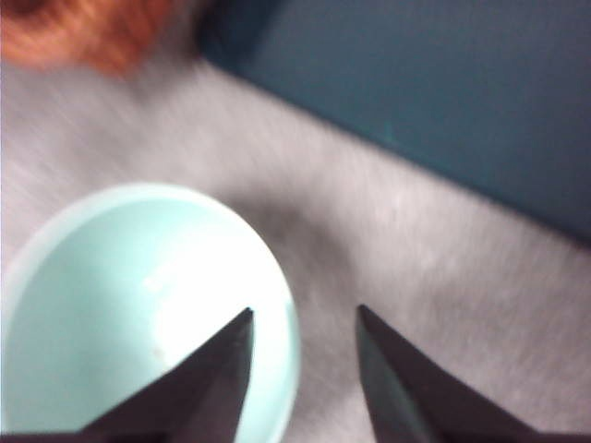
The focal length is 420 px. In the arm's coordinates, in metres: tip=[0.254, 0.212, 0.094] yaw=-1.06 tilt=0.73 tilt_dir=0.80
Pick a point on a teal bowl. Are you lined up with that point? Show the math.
Teal bowl: pixel (120, 313)
Where the gripper would land, going straight down: (342, 334)
Offset right in the picture: about -0.104 m
Offset up in the picture: about 0.009 m
Picture right, in the arm's axes = (cos(yaw), sin(yaw)) = (cos(-1.06), sin(-1.06)) = (0.489, -0.872)
Picture up, in the arm's axes = (-sin(yaw), cos(yaw)) = (0.872, 0.489)
Move = offset right * picture right + offset up * picture up = -0.104 * (0.489, -0.872) + 0.009 * (0.872, 0.489) = (-0.043, 0.095) m
Target = tip + move = (0.254, 0.212) + (-0.043, 0.095) = (0.211, 0.307) m
Length of the move = sqrt((-0.043)^2 + 0.095^2) = 0.104 m
Lined up (within 0.02 m)? 0.104 >= 0.02, so no
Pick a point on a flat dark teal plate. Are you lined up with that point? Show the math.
Flat dark teal plate: pixel (444, 101)
Where the gripper would land, going straight down: (342, 334)
Offset right in the picture: about 0.053 m
Offset up in the picture: about 0.109 m
Picture right, in the arm's axes = (cos(yaw), sin(yaw)) = (cos(-1.06), sin(-1.06)) = (0.489, -0.872)
Picture up, in the arm's axes = (-sin(yaw), cos(yaw)) = (0.872, 0.489)
Move = offset right * picture right + offset up * picture up = 0.053 * (0.489, -0.872) + 0.109 * (0.872, 0.489) = (0.121, 0.007) m
Target = tip + move = (0.254, 0.212) + (0.121, 0.007) = (0.375, 0.219) m
Length of the move = sqrt(0.121^2 + 0.007^2) = 0.121 m
Lined up (within 0.02 m)? 0.121 >= 0.02, so no
